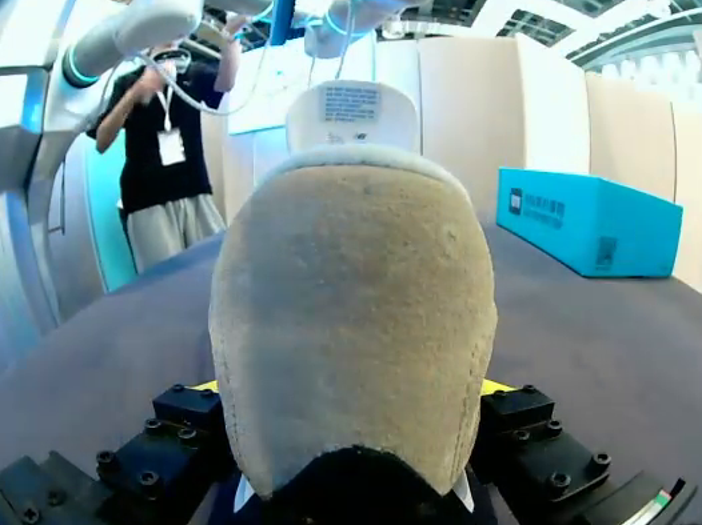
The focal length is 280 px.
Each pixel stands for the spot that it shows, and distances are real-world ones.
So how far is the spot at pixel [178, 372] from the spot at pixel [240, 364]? 14.3 cm.
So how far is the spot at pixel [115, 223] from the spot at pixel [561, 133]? 311.7 cm.
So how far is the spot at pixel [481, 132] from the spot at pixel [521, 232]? 132.7 cm.
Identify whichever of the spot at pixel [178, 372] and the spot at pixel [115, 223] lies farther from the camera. The spot at pixel [115, 223].
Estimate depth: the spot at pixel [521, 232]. 49.5 cm.
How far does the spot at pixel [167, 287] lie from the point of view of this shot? 29.3 cm.
